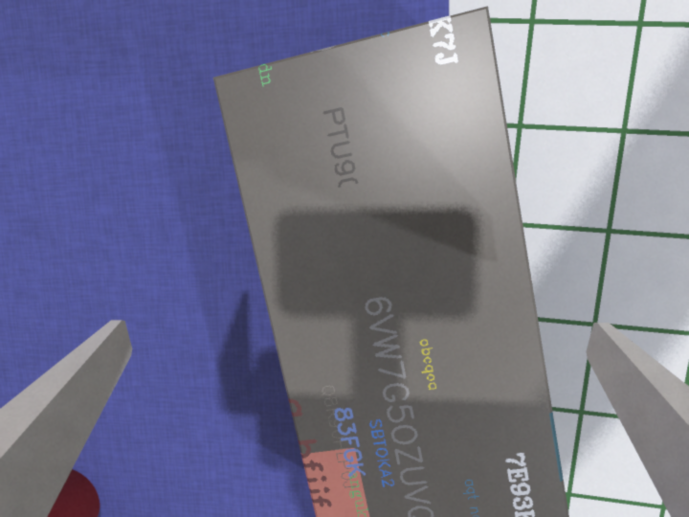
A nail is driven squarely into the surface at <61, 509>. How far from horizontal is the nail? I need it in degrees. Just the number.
6

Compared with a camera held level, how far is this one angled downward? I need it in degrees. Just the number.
78

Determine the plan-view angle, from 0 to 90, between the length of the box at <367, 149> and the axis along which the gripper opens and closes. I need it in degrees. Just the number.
78

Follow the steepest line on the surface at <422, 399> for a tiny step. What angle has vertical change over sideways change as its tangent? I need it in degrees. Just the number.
0

